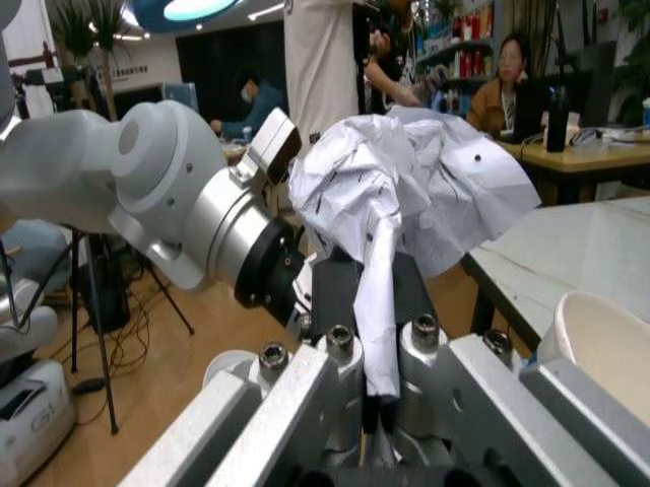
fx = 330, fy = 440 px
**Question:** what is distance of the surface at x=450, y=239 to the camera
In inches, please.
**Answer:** 5.7 inches.

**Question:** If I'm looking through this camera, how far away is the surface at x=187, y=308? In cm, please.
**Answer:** 220.9 centimetres.

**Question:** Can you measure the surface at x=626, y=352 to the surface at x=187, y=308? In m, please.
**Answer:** 2.324 metres.

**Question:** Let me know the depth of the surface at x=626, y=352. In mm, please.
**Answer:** 169 millimetres.

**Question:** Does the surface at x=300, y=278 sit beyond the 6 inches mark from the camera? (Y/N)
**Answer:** Y.

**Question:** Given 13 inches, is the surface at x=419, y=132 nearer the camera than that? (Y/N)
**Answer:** Y.

